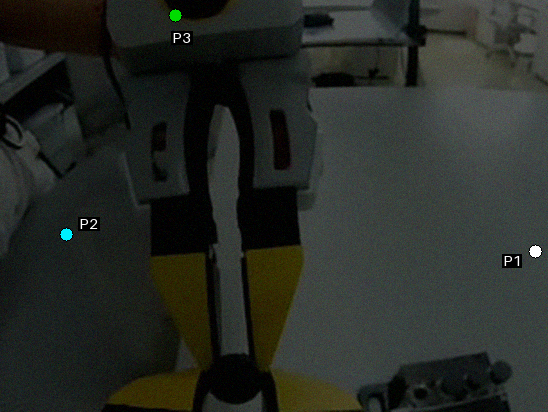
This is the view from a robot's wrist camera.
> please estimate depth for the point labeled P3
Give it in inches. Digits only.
4.8
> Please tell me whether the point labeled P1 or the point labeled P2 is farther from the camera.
point labeled P1
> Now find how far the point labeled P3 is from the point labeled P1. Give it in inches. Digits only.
19.5
